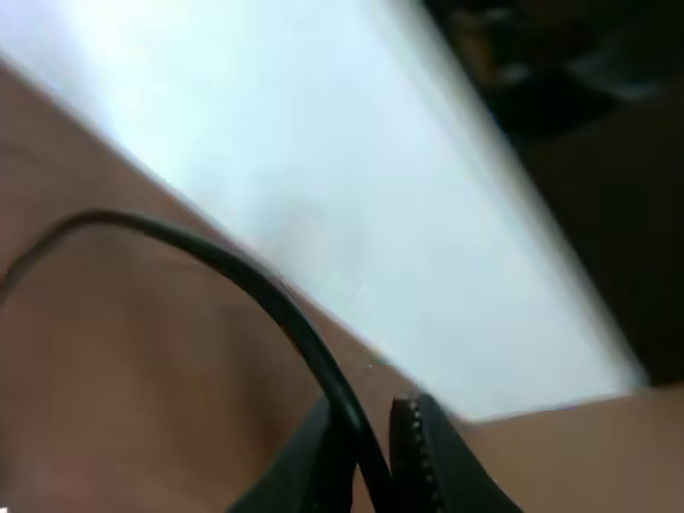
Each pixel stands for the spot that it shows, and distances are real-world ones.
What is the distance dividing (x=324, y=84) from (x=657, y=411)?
32.83 inches

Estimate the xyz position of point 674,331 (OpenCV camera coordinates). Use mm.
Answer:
(636, 143, 834)

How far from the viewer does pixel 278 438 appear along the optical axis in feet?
2.065

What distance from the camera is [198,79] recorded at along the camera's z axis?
0.497 m

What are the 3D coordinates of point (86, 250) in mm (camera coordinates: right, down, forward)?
(-271, -7, 512)

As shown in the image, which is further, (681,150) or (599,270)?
(599,270)

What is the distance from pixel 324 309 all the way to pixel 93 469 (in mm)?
407

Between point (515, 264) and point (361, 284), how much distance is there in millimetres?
232

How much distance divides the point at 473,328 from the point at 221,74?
21.68 inches

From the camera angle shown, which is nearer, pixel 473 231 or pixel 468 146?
pixel 468 146

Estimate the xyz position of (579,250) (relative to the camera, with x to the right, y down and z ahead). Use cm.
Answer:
(40.0, -1.1, 75.0)

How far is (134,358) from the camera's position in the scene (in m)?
0.514

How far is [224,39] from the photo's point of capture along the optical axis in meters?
0.461

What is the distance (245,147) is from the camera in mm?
554

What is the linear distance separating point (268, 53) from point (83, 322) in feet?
1.078

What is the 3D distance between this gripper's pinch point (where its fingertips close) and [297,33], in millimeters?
433

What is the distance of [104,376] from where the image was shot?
1.582 feet

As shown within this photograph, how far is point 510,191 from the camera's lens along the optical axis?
566 mm

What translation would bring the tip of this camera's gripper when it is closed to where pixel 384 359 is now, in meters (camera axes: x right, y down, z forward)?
(0.076, 0.164, 0.790)

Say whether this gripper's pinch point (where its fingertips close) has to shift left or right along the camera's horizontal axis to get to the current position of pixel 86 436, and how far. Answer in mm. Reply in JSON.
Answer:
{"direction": "left", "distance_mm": 247}

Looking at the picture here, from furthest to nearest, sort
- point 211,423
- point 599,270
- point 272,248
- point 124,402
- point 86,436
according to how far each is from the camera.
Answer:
1. point 599,270
2. point 272,248
3. point 211,423
4. point 124,402
5. point 86,436

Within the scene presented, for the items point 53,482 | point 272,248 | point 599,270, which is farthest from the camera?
point 599,270

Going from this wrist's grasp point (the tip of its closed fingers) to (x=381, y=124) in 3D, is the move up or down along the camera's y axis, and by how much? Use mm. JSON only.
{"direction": "up", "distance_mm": 178}

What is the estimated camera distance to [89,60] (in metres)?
0.498

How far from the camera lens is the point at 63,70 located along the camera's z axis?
20.09 inches

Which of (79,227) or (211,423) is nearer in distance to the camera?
(79,227)

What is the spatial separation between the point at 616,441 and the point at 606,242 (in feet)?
1.271
